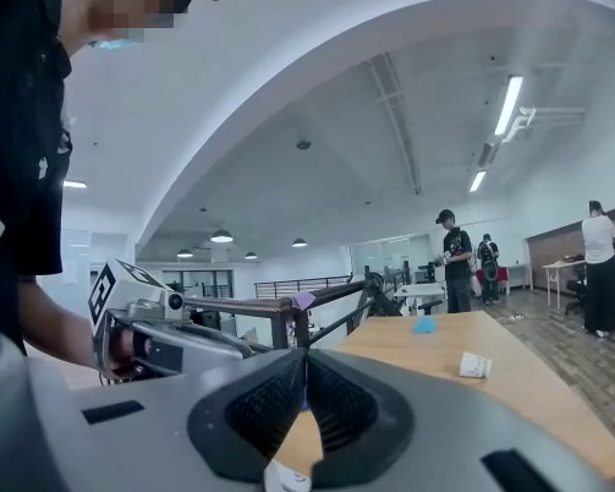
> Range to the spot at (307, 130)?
2.90 metres.
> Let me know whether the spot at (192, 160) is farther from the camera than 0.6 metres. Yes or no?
Yes.
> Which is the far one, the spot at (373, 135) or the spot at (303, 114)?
The spot at (373, 135).
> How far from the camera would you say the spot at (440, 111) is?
2.36 metres.
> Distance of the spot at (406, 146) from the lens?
3.32 metres.
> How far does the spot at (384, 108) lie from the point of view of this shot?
2.45 metres.
